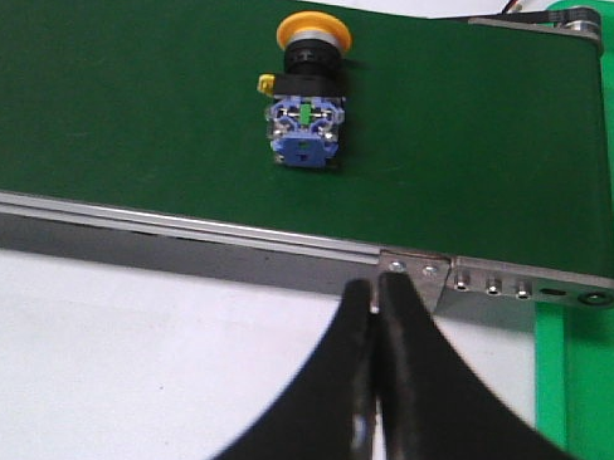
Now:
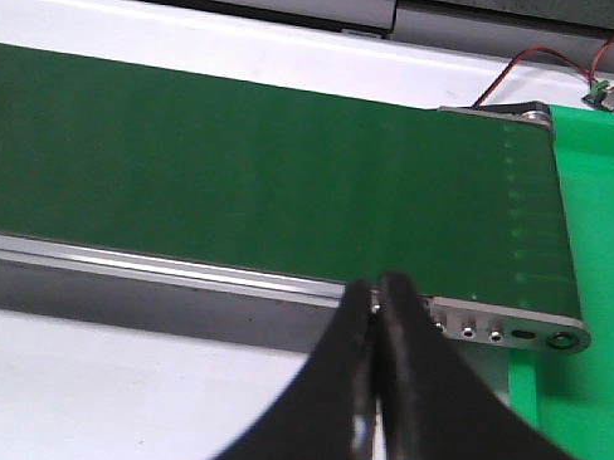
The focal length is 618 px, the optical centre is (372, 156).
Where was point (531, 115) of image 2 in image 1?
[577, 25]
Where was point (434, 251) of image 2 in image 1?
[459, 201]
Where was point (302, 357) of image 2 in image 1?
[321, 297]
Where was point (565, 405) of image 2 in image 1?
[594, 348]
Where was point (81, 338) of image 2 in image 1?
[95, 280]
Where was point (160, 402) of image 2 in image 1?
[178, 347]
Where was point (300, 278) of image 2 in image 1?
[312, 235]
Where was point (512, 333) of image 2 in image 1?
[541, 291]
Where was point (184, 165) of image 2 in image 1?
[183, 102]
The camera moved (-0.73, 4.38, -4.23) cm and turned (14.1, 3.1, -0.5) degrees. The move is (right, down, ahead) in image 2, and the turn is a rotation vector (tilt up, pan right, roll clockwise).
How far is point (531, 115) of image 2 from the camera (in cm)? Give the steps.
Match in image 1: (577, 25)
Lens distortion: small
Corrected for the turn = (577, 25) rotated by (-14.1, -3.1, 0.5) degrees = (537, 181)
Parallax in y = 181 − 115 = 66 px
Pixels from centre = 181 − 156 = 25 px
Depth = (focal length × move down − pixels from centre × move ahead) ÷ parallax = (618 × 4.38 − 25 × (-4.23)) ÷ 66 = (2706.84 − (-105.75)) ÷ 66 = 2812.59 ÷ 66 = 42.6 cm
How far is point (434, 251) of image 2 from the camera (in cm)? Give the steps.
Match in image 1: (459, 201)
Lens distortion: small
Corrected for the turn = (459, 201) rotated by (-14.1, -3.1, 0.5) degrees = (427, 360)
Parallax in y = 360 − 251 = 109 px
Pixels from centre = 360 − 156 = 204 px
Depth = (focal length × move down − pixels from centre × move ahead) ÷ parallax = (618 × 4.38 − 204 × (-4.23)) ÷ 109 = (2706.84 − (-862.92)) ÷ 109 = 3569.76 ÷ 109 = 32.8 cm
